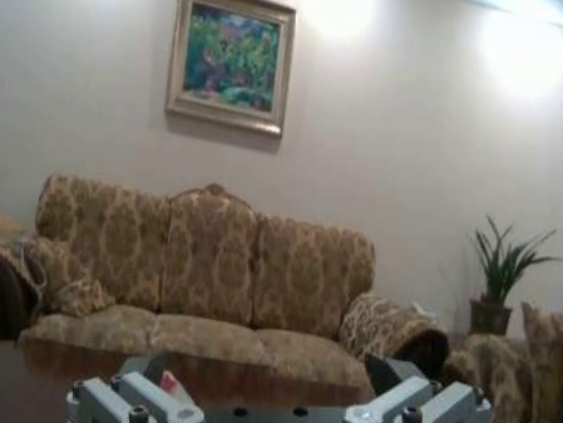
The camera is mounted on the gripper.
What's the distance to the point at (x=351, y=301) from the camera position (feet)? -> 8.4ft, roughly.
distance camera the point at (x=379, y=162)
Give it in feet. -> It's roughly 9.8ft from the lens.
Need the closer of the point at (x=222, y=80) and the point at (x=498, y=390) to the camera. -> The closer one is the point at (x=498, y=390).
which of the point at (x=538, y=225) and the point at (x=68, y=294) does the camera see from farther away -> That would be the point at (x=538, y=225).
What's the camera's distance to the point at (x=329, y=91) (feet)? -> It's roughly 9.5ft from the lens.
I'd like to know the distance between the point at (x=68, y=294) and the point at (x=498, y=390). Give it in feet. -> roughly 6.2ft
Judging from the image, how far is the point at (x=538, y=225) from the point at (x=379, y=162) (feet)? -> Roughly 4.3ft.
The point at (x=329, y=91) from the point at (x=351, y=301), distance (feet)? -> Estimated: 3.6ft.
